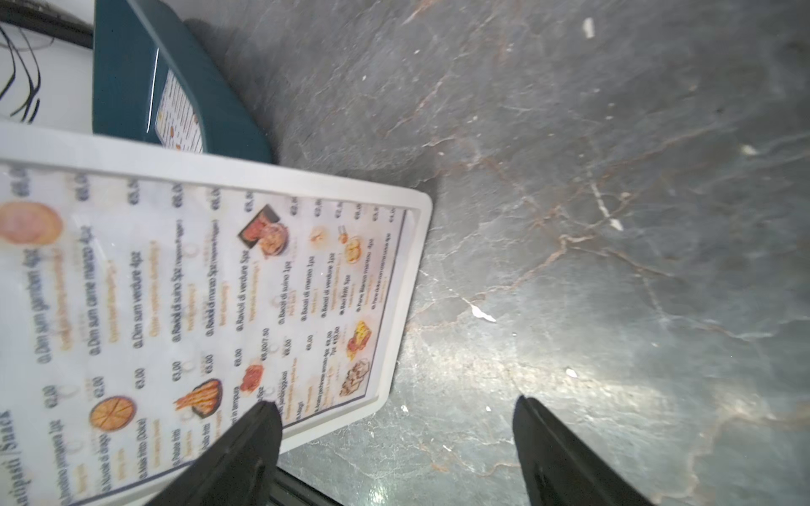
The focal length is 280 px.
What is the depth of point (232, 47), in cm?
31.7
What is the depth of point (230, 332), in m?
0.14
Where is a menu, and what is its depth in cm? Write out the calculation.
Pixel: (190, 301)
Edge pixels: (173, 469), (202, 185)
Size in the image = √((202 - 173)² + (469 - 185)²) = 285 px
True size ≈ 13.4 cm
Depth = focal length × true size / size in the image = 280 × 13.4 / 285 = 13.2 cm
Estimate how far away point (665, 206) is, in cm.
12.8
